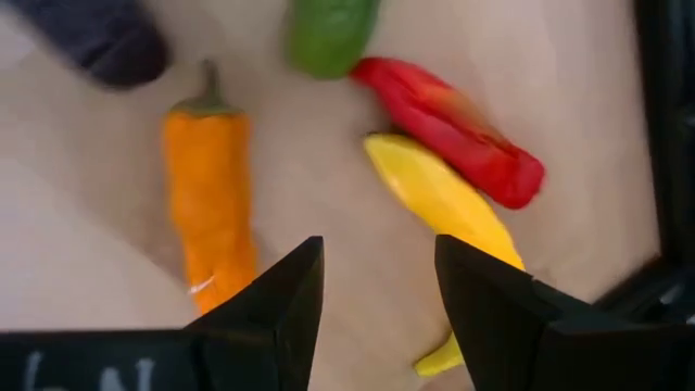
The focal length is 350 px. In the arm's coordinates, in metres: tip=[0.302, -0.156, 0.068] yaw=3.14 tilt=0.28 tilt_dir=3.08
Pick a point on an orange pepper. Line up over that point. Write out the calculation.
Orange pepper: at (206, 206)
Spot straight below the gripper: (324, 178)
Gap right in the picture ≈ -0.054 m
Gap up in the picture ≈ 0.003 m
Picture right, in the arm's axes = (cos(yaw), sin(yaw)) = (cos(3.14), sin(3.14)) = (-1.000, 0.002)
Picture up, in the arm's axes = (-sin(yaw), cos(yaw)) = (-0.002, -1.000)
Move = gap right * picture right + gap up * picture up = -0.054 * (-1.000, 0.002) + 0.003 * (-0.002, -1.000) = (0.054, -0.003) m
New position = tip + move = (0.302, -0.156) + (0.054, -0.003) = (0.356, -0.159) m
Length of the move = sqrt(0.054^2 + (-0.003)^2) = 0.054 m
Lined up before the move (within 0.02 m)? 0.054 >= 0.02, so no
